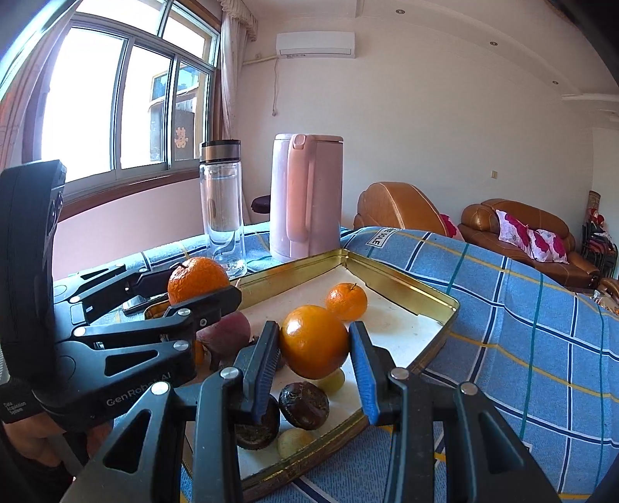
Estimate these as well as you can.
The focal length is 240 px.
Between point (199, 82) and point (454, 317), what's the distance, in centimeters? Reply in plain English.
Answer: Straight-line distance, point (199, 82) to point (454, 317): 250.7 cm.
Between point (396, 250) and point (229, 135), what's the distance, in centimeters? Reply in plain English.
Answer: Straight-line distance, point (396, 250) to point (229, 135): 214.2 cm.
Between point (271, 295) and point (177, 354), what's the distance, in centimeters? Reply in plain English.
Answer: Straight-line distance, point (271, 295) to point (177, 354): 21.2 cm.
In this picture, how far from the camera is point (454, 317), in centimeters? Reply in plain English.
Answer: The distance between the lens and point (454, 317) is 20.7 cm.
